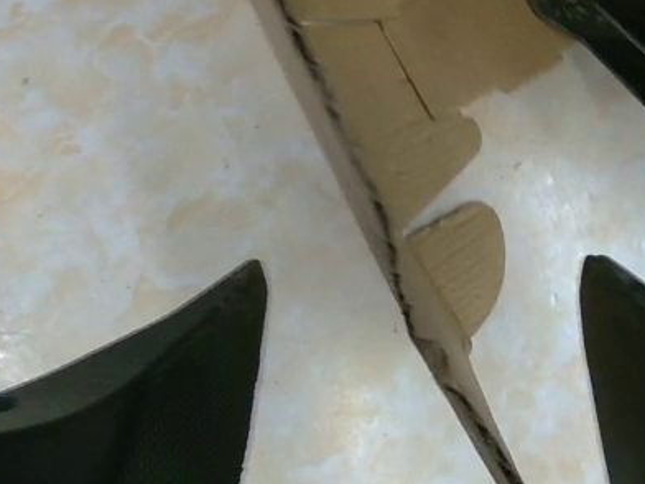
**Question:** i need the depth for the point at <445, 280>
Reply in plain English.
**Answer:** I'd say 0.280 m.

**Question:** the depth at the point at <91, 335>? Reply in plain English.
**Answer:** Estimated at 0.278 m.

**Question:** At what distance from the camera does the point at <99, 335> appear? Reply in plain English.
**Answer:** Depth: 0.278 m.

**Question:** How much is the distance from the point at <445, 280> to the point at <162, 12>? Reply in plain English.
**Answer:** The distance is about 0.149 m.

